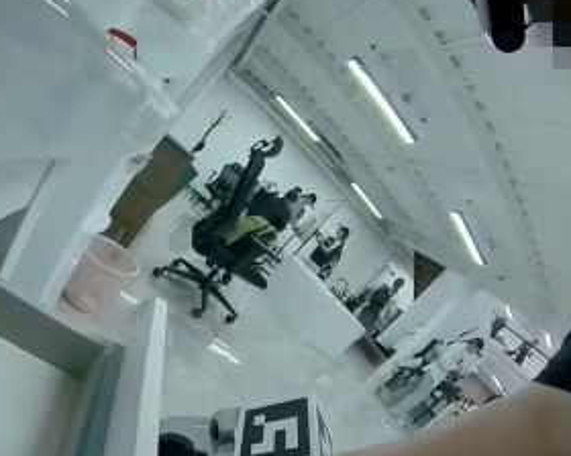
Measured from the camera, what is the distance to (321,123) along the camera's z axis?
5479 millimetres

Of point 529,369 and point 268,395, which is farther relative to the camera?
point 529,369

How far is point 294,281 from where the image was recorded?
3.71m

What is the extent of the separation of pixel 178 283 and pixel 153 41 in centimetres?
175.6

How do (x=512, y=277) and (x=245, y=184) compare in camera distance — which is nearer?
(x=245, y=184)

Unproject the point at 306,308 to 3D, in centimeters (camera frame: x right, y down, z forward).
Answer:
(26.3, 94.8, 360.2)

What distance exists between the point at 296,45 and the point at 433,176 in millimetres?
2740

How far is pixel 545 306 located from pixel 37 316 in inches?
229.45

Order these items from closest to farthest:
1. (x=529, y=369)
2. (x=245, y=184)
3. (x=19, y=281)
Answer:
(x=19, y=281), (x=245, y=184), (x=529, y=369)

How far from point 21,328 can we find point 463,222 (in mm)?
5000

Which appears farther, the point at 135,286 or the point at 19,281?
the point at 135,286

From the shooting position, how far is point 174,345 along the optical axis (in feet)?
4.74

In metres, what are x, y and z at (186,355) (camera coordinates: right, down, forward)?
(-0.509, 0.636, 1.437)

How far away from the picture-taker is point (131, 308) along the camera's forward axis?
1436 millimetres

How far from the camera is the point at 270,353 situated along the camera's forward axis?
7.589 ft

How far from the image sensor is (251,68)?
5486mm

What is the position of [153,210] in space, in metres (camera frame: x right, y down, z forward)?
(-0.742, -0.120, 1.715)

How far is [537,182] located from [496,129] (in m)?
0.69

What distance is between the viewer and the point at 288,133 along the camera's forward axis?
5.74 meters

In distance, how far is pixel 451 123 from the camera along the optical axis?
3384 millimetres

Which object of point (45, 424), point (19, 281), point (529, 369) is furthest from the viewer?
point (529, 369)

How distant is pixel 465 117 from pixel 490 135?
0.38m

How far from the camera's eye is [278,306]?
11.941ft
